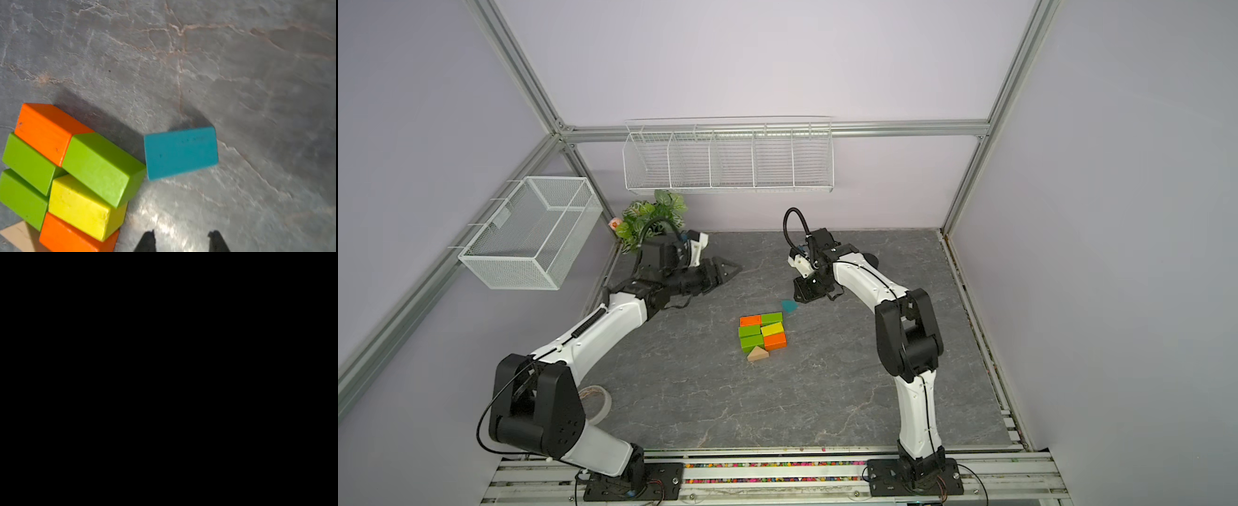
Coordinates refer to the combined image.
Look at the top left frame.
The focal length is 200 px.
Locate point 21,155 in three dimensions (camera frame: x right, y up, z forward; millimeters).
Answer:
(-131, -24, 188)

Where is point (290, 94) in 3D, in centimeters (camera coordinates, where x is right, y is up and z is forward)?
(8.7, 2.1, 14.0)

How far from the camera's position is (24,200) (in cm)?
18.9

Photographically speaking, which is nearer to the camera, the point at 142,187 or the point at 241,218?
the point at 241,218

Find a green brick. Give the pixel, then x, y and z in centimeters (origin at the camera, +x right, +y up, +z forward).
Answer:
[105, 170], at (-4.8, -3.2, 15.8)

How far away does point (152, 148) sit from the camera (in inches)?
5.55

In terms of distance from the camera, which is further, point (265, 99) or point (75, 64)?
point (75, 64)

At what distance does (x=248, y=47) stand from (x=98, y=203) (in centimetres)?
16.0

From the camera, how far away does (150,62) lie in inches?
6.86

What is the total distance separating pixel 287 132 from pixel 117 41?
15.7cm

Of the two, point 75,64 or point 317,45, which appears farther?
point 75,64

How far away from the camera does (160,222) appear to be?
0.579ft

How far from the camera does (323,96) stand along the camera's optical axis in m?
0.133

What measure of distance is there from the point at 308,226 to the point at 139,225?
13.6 cm

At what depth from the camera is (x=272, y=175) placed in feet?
0.476

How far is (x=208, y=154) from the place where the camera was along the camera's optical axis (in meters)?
0.154

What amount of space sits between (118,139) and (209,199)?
0.306 ft

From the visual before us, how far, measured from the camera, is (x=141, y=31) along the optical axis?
176 millimetres
